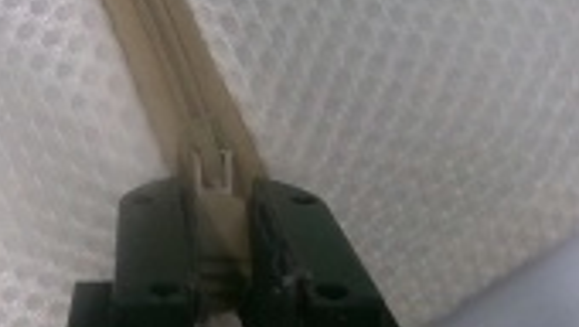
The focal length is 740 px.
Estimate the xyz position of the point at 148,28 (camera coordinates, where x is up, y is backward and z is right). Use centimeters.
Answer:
(2.3, -12.8, -2.5)

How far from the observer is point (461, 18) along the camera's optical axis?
5.81 inches

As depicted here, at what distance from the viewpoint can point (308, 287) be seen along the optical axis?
0.08 metres

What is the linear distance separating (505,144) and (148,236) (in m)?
0.08

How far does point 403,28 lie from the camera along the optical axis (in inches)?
5.70

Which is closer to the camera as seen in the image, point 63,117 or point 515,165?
point 63,117

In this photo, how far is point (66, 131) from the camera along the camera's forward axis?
0.12 meters

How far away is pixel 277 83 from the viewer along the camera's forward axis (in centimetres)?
13.8

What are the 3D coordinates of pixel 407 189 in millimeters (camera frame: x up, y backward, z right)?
(-5, -140, 20)

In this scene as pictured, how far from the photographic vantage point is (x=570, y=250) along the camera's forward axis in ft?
0.48

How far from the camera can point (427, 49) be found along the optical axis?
145 millimetres

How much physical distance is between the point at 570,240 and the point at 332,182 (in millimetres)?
46

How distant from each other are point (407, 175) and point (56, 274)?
0.07 m

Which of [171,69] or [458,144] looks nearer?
[171,69]

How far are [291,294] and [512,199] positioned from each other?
0.08 meters

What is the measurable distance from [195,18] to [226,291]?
56 millimetres

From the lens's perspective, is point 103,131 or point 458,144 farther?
point 458,144

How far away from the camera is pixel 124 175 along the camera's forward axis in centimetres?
11.3

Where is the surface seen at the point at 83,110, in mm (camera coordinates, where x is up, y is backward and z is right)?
(9, -116, -33)

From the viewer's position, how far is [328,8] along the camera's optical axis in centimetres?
14.3

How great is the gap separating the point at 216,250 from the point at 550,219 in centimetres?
7.1
